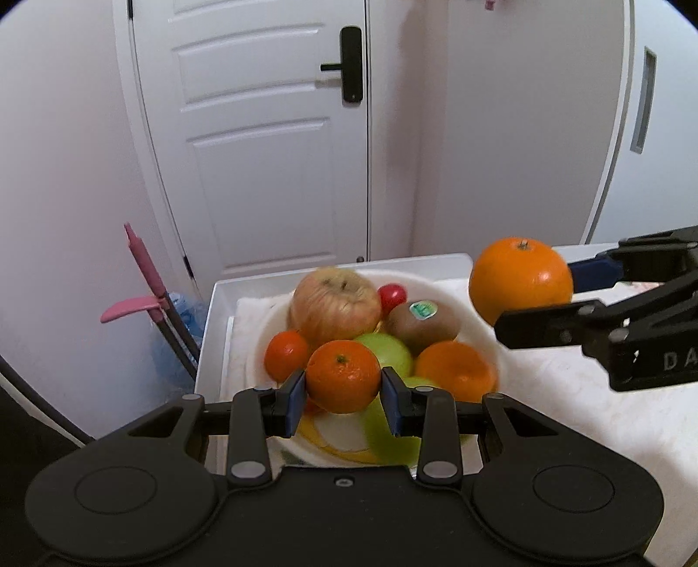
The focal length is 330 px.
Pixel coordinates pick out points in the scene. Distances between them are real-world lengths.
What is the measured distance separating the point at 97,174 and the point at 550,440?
3.402 ft

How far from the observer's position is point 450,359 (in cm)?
20.7

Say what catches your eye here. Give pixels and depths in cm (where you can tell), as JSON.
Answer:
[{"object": "small orange", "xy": [343, 376], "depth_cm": 13.2}, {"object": "bowl", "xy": [475, 325]}]

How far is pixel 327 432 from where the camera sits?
0.725 feet

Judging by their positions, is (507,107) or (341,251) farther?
(341,251)

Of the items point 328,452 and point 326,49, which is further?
point 326,49

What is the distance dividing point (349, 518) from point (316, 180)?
1179 mm

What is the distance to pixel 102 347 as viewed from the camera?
676mm

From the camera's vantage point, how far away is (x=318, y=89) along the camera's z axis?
893mm

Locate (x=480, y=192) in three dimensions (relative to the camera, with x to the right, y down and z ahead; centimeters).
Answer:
(35.3, -28.7, 75.7)

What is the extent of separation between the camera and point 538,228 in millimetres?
560

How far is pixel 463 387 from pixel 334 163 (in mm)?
1053

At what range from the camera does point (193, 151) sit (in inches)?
37.42

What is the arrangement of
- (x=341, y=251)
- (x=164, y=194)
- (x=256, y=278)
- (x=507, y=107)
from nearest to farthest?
(x=256, y=278), (x=507, y=107), (x=164, y=194), (x=341, y=251)

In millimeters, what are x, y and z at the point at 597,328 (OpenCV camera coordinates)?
(87, 9, 87)

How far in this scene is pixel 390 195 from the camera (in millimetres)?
1209

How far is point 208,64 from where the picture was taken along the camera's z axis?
2.499 feet

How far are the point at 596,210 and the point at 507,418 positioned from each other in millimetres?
549
